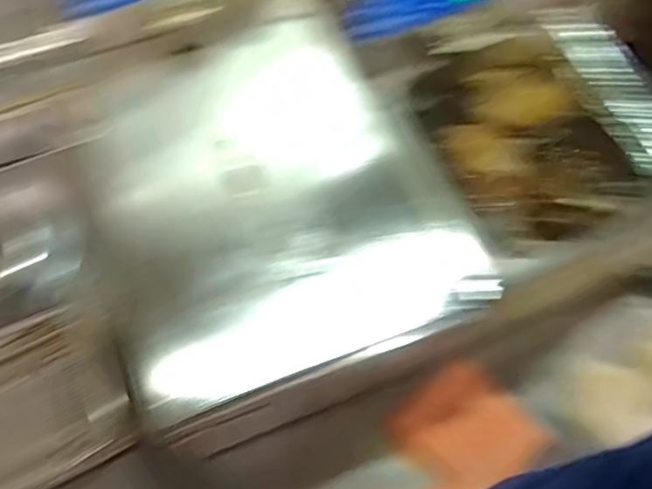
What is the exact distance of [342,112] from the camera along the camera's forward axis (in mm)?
884

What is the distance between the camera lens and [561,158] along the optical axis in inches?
29.27

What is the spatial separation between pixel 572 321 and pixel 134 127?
27.78 inches

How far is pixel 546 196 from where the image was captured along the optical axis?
73.5 centimetres

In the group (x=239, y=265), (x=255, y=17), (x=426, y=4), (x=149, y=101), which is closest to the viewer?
(x=239, y=265)

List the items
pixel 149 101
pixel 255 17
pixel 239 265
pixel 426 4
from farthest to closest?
pixel 149 101 > pixel 255 17 > pixel 426 4 > pixel 239 265

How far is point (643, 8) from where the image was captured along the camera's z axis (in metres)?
0.723

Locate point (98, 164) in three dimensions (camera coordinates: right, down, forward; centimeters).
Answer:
(-38.0, -13.3, 95.8)

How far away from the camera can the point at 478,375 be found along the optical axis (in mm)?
728

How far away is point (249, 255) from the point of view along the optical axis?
66.2 cm

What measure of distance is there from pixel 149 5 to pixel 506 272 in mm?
617

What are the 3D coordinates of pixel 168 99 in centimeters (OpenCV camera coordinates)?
(-24.9, -22.9, 91.1)

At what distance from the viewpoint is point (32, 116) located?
92.5 centimetres

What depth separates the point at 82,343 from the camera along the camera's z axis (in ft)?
2.589

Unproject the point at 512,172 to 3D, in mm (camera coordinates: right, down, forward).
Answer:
(237, -92, 749)

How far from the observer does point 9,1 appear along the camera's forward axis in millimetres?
824

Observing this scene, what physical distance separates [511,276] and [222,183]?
0.348 meters

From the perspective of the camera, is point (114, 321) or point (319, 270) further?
point (114, 321)

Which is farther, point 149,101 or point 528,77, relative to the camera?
point 149,101

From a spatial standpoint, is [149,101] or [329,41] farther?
[149,101]

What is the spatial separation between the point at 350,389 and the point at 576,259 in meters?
0.312

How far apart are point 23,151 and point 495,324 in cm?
79.1

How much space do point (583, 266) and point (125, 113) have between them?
0.706 meters
